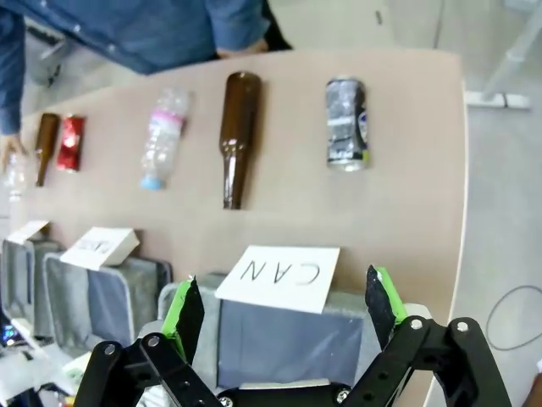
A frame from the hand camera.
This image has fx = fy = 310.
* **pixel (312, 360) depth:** 35.6 cm
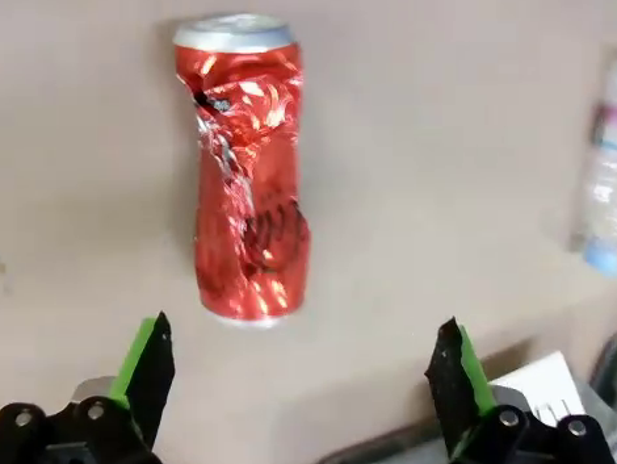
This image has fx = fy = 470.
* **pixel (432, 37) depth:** 21.0 cm
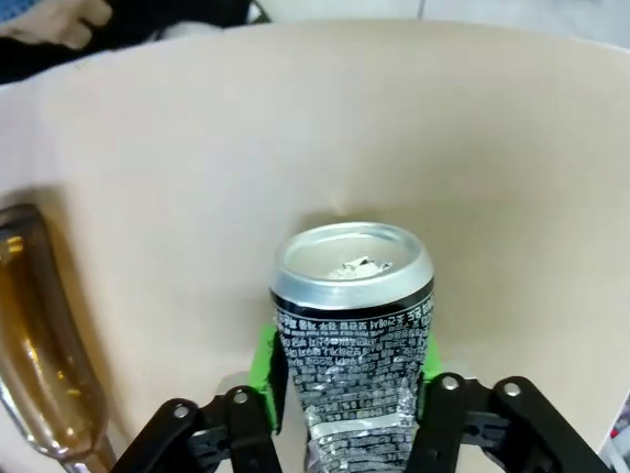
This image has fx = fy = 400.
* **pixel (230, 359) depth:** 16.0 cm
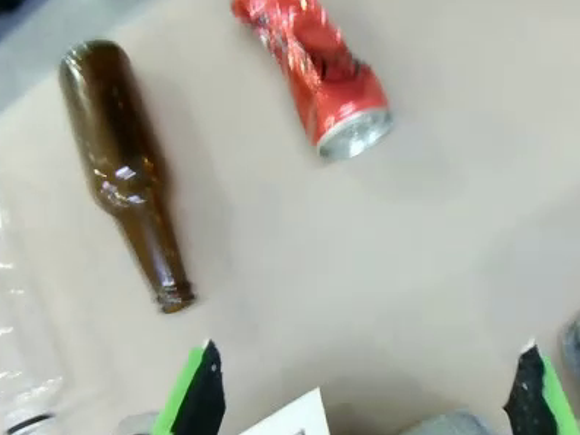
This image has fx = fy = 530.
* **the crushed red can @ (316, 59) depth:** 30.2 cm
